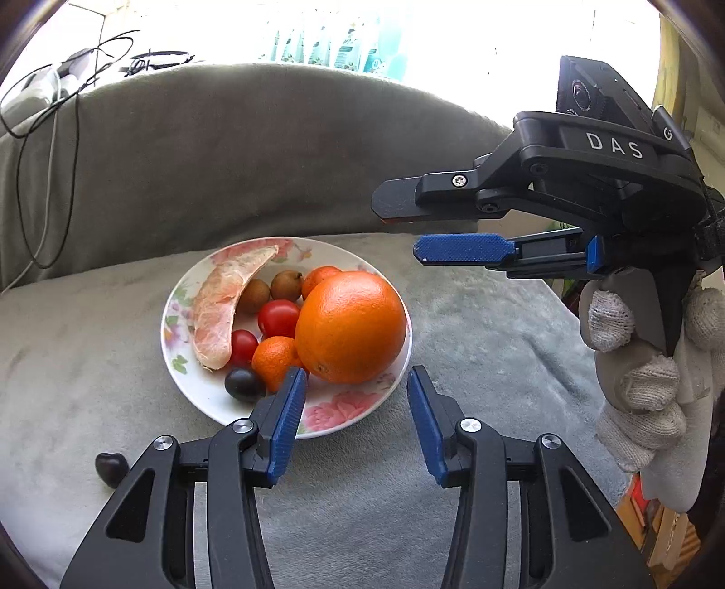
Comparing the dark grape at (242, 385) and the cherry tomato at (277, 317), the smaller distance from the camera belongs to the dark grape.
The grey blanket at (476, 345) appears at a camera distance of 0.240 m.
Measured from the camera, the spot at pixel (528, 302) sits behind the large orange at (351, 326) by 0.173 m.
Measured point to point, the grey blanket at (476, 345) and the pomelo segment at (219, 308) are 0.216 m apart.
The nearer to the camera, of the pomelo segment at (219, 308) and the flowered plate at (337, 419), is the flowered plate.
